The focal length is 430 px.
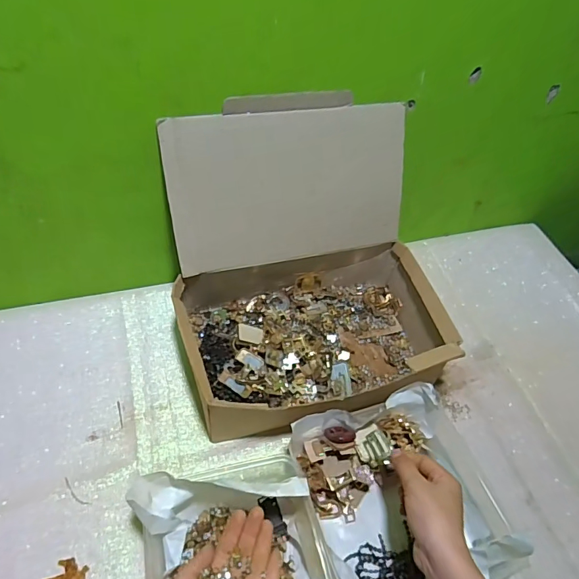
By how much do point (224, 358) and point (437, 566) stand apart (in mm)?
325

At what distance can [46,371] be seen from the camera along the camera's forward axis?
57.3 cm

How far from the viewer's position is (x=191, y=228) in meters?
0.54

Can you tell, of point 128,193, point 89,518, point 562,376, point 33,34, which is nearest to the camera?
point 33,34

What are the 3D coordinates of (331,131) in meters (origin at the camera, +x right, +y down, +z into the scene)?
(0.054, -0.201, 0.550)

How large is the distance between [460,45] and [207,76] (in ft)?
1.08

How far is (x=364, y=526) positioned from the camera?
19.37 inches

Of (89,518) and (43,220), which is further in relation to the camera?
(43,220)

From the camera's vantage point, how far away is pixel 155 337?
61.6cm

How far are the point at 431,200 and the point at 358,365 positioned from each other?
1.005ft

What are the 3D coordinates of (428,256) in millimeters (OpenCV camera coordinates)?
(249, -58, 771)

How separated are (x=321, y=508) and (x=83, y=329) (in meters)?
0.40

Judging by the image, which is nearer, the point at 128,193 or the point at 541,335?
the point at 128,193

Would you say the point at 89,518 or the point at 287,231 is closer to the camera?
the point at 89,518

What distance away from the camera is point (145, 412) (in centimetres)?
55.0

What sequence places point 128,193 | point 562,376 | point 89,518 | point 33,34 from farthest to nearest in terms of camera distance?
1. point 562,376
2. point 128,193
3. point 89,518
4. point 33,34

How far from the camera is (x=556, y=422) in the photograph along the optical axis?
1.946 ft

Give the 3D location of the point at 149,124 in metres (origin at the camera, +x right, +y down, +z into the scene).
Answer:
(-0.160, -0.188, 0.492)

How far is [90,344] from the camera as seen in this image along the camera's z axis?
1.967 ft

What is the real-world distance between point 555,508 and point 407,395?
0.22m

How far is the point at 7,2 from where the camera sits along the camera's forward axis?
1.222ft

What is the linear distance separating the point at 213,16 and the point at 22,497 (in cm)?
56.7

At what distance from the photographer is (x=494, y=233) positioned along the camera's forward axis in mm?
829
